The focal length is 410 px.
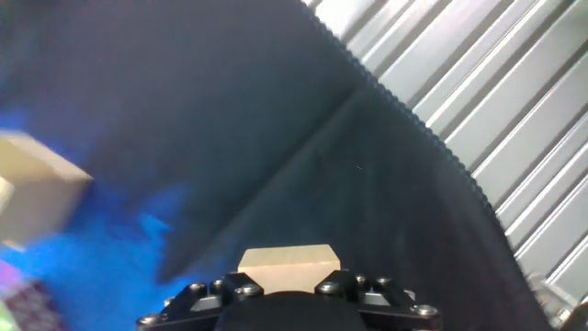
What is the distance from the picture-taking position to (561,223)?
0.382 m

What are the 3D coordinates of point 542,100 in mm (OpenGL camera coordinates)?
(222, 55, -376)

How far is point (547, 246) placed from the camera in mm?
382

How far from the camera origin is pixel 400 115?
368 mm

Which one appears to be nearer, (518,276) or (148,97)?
(148,97)

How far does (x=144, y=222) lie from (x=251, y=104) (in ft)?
0.452

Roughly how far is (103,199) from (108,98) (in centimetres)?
8.6

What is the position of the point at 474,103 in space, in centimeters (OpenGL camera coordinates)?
(15.9, 5.2, -37.3)

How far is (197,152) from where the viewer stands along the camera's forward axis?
1.184 feet

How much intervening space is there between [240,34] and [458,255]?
27.5 cm

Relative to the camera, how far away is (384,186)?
0.371 metres

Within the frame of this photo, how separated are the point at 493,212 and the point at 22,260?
415 mm

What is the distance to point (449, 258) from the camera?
377mm

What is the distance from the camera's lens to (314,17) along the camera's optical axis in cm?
36.0

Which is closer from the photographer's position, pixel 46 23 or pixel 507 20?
pixel 46 23

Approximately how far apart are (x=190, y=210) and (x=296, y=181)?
0.096 metres

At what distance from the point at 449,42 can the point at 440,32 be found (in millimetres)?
12

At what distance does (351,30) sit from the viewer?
364 mm

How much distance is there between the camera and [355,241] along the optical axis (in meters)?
0.372

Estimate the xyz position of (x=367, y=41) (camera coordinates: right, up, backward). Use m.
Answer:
(0.062, 0.105, -0.365)
